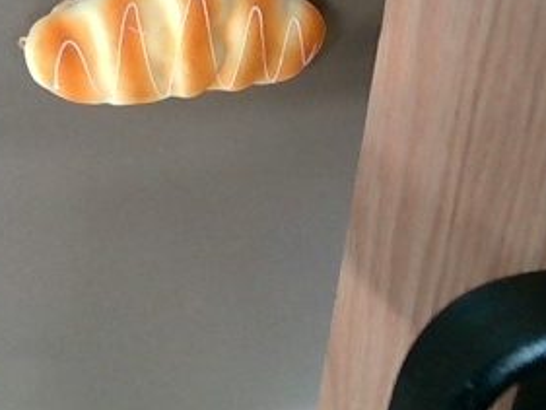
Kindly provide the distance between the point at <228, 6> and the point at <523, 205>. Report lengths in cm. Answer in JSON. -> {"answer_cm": 20.1}
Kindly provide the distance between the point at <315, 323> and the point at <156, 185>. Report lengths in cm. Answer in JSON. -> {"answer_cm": 14.3}
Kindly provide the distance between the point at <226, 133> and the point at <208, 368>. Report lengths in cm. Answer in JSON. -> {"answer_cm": 15.6}
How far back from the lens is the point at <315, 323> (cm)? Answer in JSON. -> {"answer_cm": 47.0}
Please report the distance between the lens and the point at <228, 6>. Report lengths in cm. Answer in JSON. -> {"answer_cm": 31.8}
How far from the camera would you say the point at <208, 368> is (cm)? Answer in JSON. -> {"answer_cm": 46.4}
